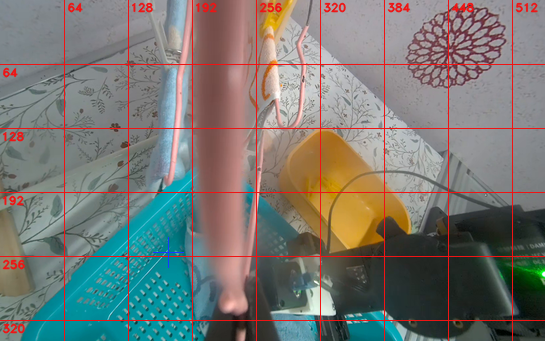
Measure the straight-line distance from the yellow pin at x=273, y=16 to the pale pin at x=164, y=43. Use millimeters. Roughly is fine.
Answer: That's roughly 147 mm.
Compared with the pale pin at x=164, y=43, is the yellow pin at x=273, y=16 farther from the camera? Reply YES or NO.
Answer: YES
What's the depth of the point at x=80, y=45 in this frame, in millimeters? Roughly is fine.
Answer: I'd say 394 mm.
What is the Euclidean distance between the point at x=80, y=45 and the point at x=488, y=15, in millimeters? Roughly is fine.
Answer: Around 844 mm.
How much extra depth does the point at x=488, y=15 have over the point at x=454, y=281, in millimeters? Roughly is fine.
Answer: Estimated 364 mm.
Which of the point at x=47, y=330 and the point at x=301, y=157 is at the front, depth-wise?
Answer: That's the point at x=47, y=330.
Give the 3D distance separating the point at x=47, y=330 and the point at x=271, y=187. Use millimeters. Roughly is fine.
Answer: Somewhere around 332 mm.
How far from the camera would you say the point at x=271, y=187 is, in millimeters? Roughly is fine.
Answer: 423 mm or so.
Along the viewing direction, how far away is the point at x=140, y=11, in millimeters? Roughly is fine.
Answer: Somewhere near 455 mm.
